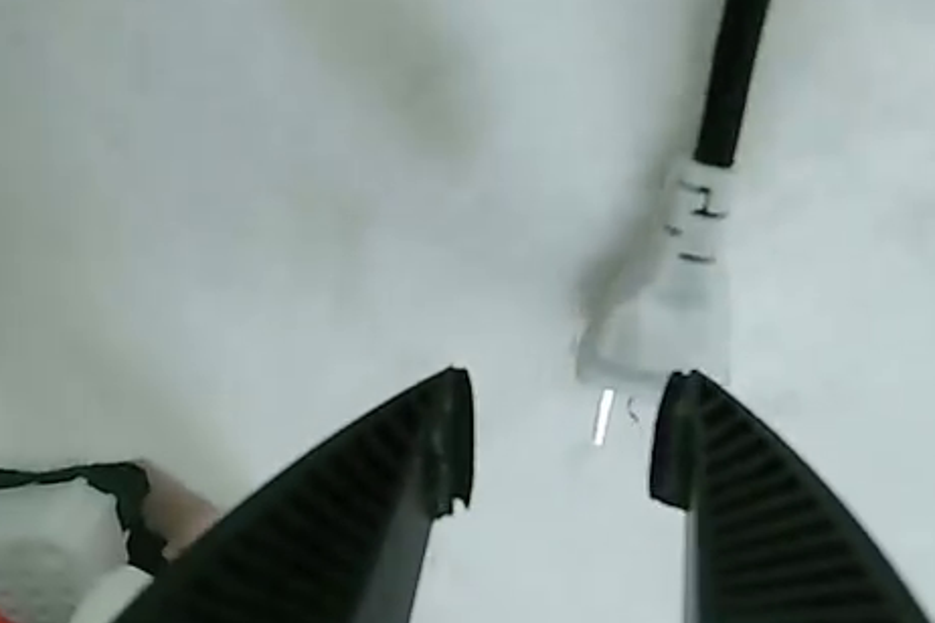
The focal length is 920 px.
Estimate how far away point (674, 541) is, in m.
0.18
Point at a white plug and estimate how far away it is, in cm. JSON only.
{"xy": [658, 324], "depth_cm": 14.5}
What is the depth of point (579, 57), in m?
0.12
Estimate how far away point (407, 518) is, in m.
0.11
